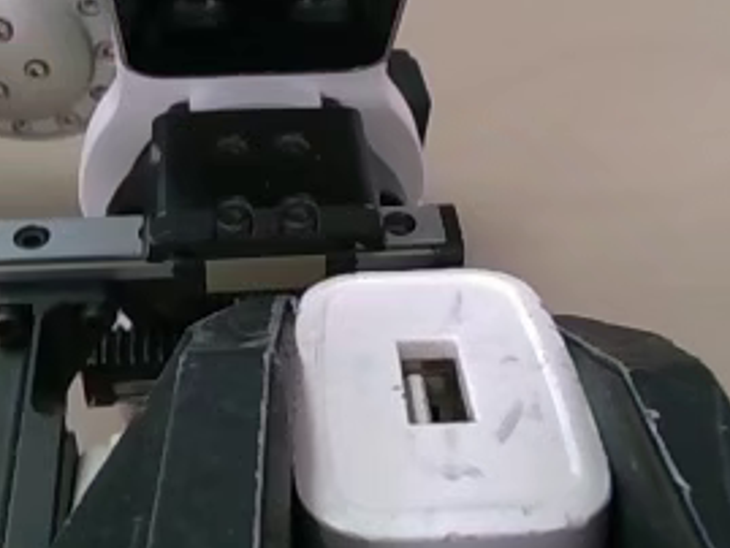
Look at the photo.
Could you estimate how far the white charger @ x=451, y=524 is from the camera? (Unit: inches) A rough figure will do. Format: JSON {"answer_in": 3}
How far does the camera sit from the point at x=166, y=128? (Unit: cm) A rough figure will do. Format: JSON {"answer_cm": 18}
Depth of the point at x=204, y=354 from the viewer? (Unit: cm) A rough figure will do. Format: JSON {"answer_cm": 8}
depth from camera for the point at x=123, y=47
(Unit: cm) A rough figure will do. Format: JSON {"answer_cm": 16}
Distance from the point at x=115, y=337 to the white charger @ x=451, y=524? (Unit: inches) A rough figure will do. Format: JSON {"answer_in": 5}
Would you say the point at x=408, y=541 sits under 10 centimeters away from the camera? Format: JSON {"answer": true}
